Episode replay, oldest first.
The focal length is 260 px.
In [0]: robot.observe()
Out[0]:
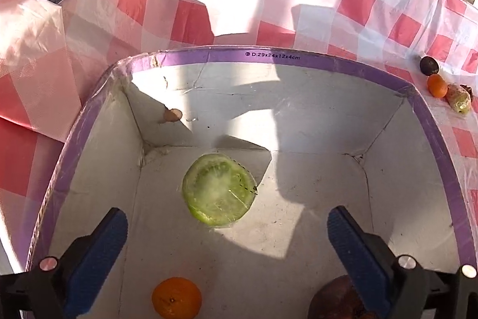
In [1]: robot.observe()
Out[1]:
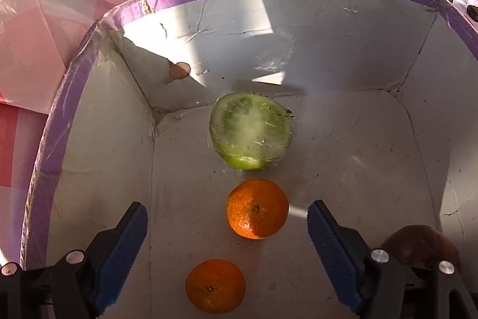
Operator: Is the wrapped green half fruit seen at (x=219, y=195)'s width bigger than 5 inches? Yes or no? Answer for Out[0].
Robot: no
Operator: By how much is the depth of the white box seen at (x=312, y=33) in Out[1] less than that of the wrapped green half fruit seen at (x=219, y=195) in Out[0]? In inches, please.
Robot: 1.5
